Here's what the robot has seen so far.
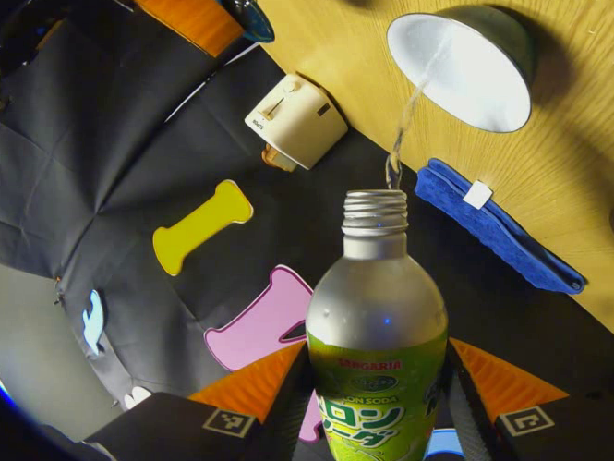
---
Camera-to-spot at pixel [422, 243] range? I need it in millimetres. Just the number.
518
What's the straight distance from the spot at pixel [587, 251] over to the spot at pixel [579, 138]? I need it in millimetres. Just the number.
205
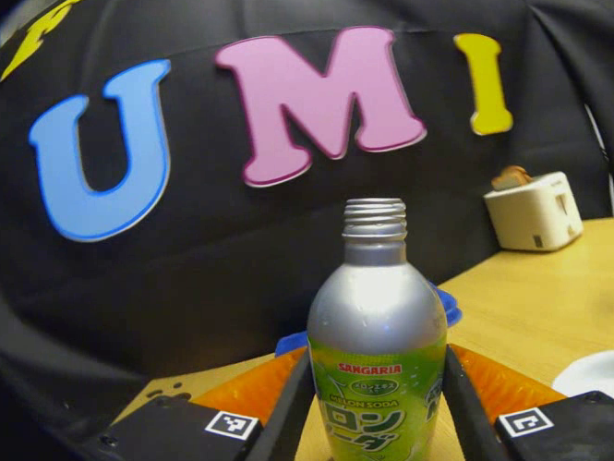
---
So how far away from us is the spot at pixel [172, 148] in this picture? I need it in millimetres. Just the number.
432
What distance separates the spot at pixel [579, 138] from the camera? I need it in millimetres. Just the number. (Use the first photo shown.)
128
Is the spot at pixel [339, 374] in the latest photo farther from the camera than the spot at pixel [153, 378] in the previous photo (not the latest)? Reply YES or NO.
NO
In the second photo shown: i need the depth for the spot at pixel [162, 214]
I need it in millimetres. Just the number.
447
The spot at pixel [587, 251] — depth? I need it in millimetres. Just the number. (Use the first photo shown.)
231
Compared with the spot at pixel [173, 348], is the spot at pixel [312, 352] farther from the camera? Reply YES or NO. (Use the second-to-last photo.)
NO
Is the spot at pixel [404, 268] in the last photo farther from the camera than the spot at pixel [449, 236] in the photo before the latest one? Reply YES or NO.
NO
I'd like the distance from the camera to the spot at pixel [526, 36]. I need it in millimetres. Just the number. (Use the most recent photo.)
493
